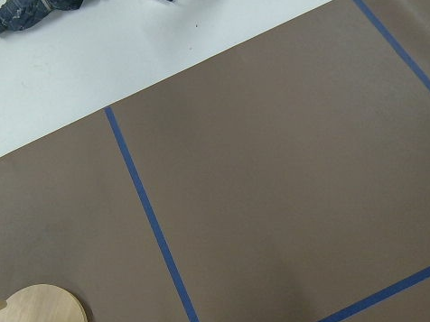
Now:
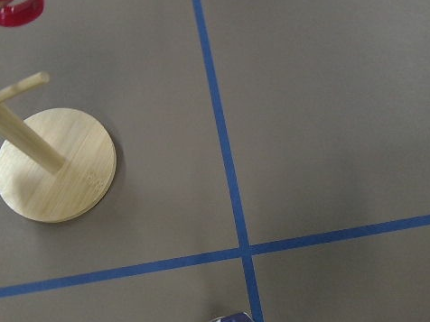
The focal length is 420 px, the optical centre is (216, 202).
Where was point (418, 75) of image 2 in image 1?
[324, 174]
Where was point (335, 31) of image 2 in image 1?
[246, 154]
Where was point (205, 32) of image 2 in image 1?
[139, 184]
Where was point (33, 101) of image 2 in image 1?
[6, 284]
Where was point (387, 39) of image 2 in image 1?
[290, 150]
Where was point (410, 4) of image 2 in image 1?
[301, 114]
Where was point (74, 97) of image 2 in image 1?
[40, 272]
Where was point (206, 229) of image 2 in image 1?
out of view
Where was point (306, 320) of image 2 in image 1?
out of view
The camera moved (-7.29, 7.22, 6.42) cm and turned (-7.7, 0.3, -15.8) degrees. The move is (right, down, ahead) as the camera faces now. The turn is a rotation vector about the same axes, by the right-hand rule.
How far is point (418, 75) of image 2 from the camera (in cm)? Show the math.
Match in image 1: (324, 174)
Lens distortion: small
Without the rotation = (324, 174) rotated by (7.7, -0.3, 15.8) degrees = (334, 148)
Disparity in x = 334 − 418 = -84 px
Pixels from centre = 334 − 216 = 118 px
Depth = (focal length × move right − pixels from centre × move ahead) / disparity = (420 × (-7.29) − 118 × 6.42) / (-84) = (-3061.8 − 757.56) / (-84) = -3819.36 / (-84) = 45.5 cm
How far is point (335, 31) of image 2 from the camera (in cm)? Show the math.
Match in image 1: (246, 154)
Lens distortion: small
Without the rotation = (246, 154) rotated by (7.7, -0.3, 15.8) degrees = (265, 106)
Disparity in y = 106 − 31 = 75 px
Pixels from centre = 106 − 202 = -96 px
Depth = (focal length × move down − pixels from centre × move ahead) / disparity = (420 × 7.22 − (-96) × 6.42) / 75 = (3032.4 − (-616.32)) / 75 = 3648.72 / 75 = 48.6 cm
